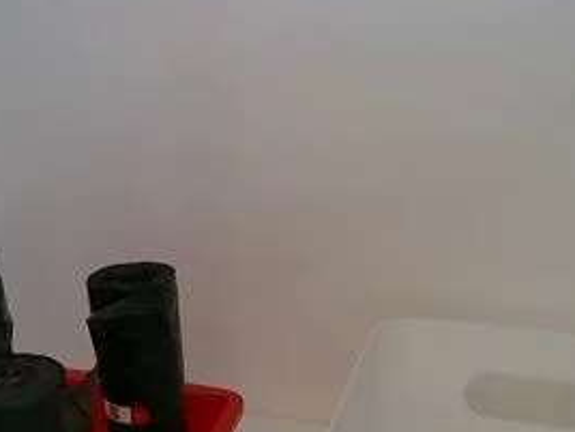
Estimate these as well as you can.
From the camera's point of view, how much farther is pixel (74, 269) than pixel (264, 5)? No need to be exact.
Approximately 3 inches.

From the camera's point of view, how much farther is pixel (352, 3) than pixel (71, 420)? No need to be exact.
Approximately 7 inches.

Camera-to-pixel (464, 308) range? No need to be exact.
Approximately 22 inches.

